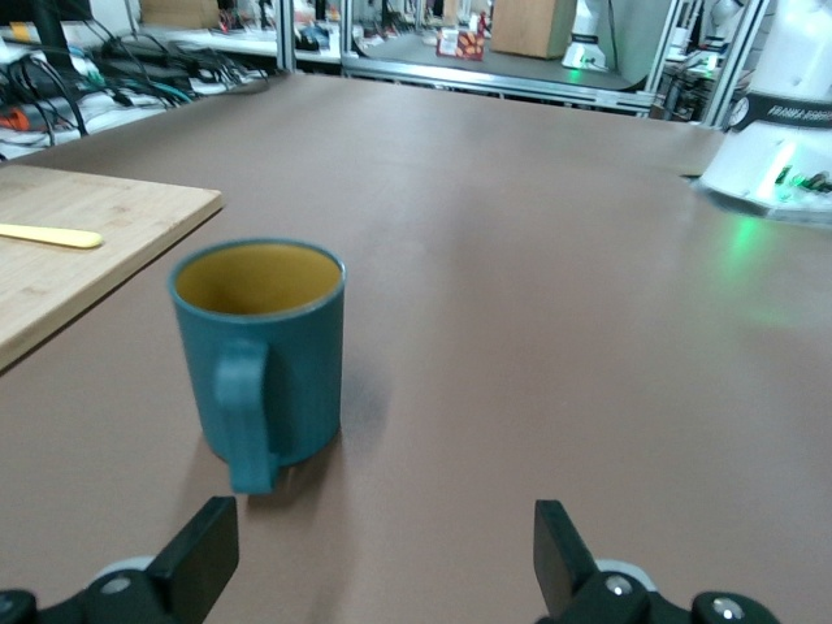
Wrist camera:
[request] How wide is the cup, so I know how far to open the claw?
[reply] About 7.1 cm.
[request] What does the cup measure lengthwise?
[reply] About 12.1 cm.
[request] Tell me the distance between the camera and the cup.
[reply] About 28.2 cm.
